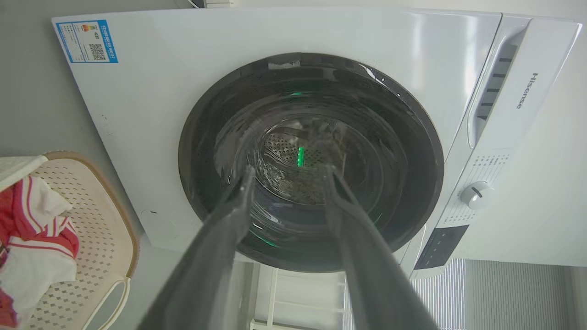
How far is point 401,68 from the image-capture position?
33.7 centimetres

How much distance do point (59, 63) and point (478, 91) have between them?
0.74 metres

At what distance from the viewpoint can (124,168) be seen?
1.700ft

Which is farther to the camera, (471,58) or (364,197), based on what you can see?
(364,197)

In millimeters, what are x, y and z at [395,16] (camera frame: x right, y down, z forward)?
(141, -196, 308)

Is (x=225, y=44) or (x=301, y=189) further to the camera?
(x=301, y=189)

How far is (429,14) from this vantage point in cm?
30.3

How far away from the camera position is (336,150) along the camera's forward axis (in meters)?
0.46

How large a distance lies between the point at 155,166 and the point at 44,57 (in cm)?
27.1

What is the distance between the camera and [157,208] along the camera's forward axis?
56.2 cm

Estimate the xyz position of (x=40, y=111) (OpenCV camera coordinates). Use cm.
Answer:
(-45.1, -8.3, 38.0)

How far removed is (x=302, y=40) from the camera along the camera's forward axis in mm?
332

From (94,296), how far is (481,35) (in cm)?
78.9

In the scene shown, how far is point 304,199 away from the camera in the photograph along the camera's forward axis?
0.54 meters

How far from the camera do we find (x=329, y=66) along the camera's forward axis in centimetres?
33.1

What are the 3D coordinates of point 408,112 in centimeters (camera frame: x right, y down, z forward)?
(17.3, -6.8, 33.7)

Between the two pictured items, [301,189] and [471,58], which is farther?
[301,189]

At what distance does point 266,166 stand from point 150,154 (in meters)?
0.25

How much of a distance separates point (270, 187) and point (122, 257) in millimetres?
337

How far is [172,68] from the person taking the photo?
384 millimetres

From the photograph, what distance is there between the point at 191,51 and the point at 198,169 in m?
0.22
